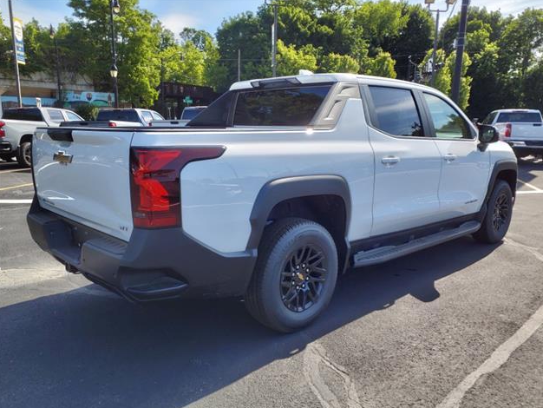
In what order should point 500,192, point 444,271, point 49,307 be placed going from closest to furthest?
1. point 49,307
2. point 444,271
3. point 500,192

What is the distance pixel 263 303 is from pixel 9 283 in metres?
2.84

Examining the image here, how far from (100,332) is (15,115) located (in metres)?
13.4

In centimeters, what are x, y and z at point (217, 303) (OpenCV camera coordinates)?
(-48, 88, 379)

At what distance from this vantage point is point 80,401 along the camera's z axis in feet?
7.99

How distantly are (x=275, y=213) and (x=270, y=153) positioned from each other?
0.51 m

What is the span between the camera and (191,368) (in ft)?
9.10

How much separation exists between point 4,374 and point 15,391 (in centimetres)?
24

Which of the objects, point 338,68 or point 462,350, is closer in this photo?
point 462,350

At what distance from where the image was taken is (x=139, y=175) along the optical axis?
7.77ft

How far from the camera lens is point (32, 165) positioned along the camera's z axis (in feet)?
11.9

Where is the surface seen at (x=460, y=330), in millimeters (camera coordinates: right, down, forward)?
(1428, 956, 3255)

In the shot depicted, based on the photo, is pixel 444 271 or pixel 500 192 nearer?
pixel 444 271

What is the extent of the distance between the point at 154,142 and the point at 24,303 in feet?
7.94

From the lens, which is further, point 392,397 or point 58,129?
point 58,129

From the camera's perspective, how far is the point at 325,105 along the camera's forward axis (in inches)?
134

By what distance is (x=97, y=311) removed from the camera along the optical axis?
144 inches

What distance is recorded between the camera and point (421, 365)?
2.80 meters

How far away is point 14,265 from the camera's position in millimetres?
4760

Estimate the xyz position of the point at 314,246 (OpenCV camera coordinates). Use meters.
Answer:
(0.32, 0.31, 3.18)

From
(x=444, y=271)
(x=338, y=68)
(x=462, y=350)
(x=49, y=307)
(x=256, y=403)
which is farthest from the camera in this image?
(x=338, y=68)

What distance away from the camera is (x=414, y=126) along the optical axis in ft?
13.4

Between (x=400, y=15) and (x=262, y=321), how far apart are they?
2398 inches
